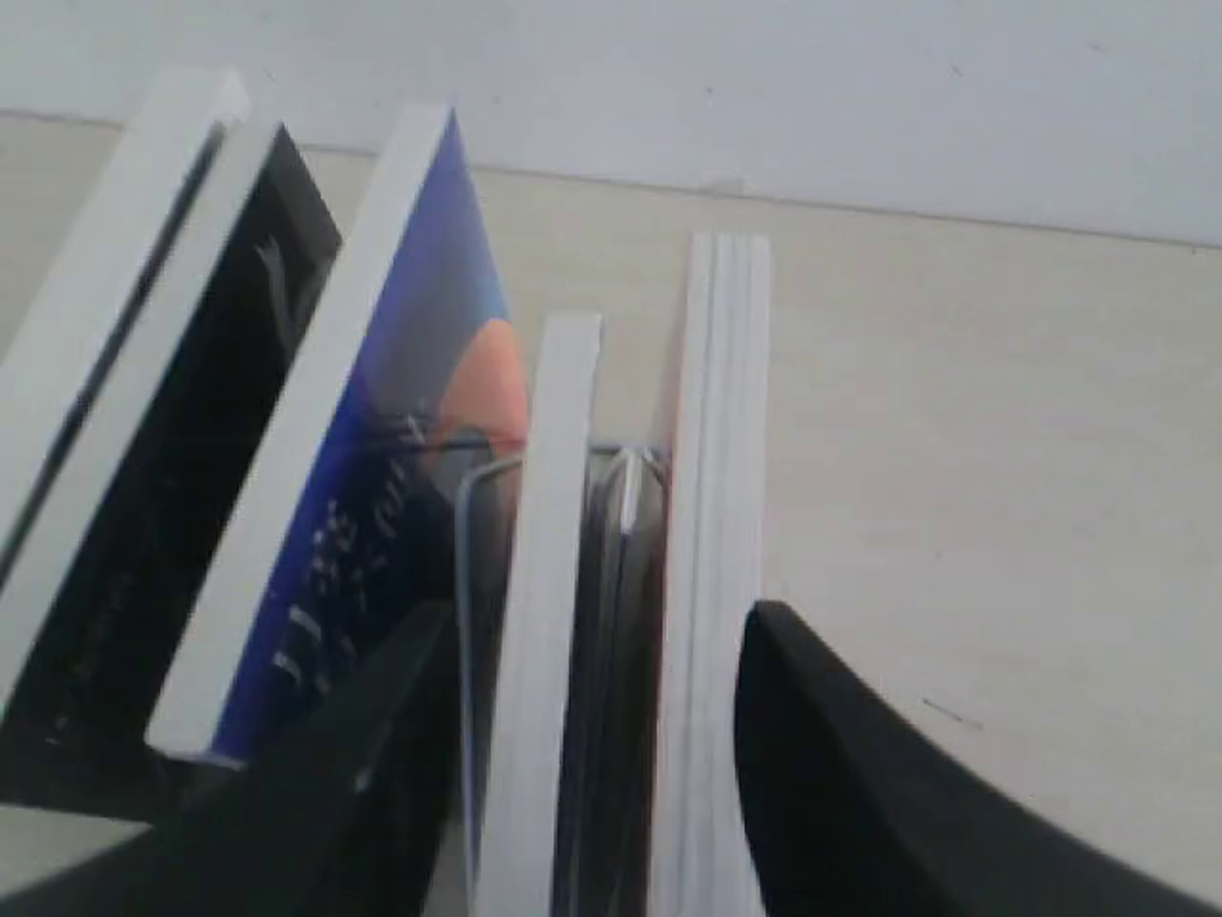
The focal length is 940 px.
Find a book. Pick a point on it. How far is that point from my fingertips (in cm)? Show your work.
Where the fingertips would meet: pixel (602, 668), depth: about 12.0 cm
Book: pixel (111, 562), depth: about 17.2 cm
Forward = object depth - fingertip depth = 17.2 - 12.0 = 5.2 cm
Right of the fingertips: about -8.9 cm
Down from the fingertips: about -0.6 cm
Total distance = sqrt(forward^2 + right^2 + down^2) = sqrt(5.2^2 + (-8.9)^2 + (-0.6)^2) = 10.3 cm
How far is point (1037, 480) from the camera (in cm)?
39.4
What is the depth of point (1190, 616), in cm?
36.7
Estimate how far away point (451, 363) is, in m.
0.241
